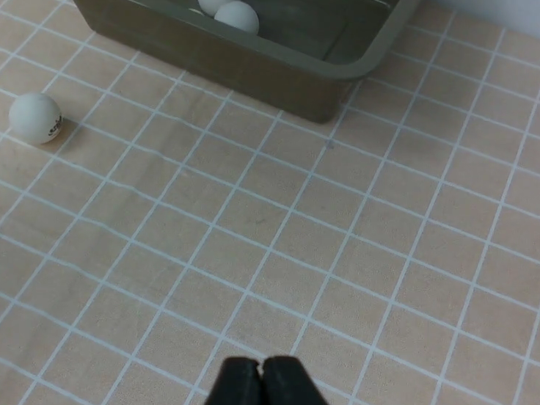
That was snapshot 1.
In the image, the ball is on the left.
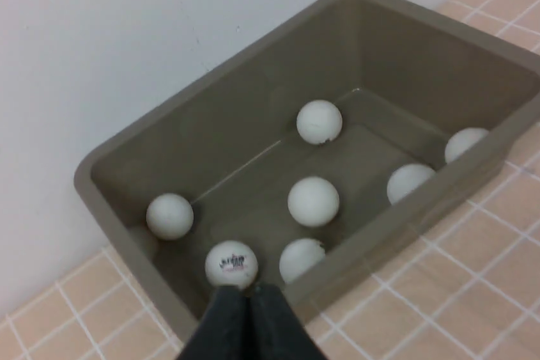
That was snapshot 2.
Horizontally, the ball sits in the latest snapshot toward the left.
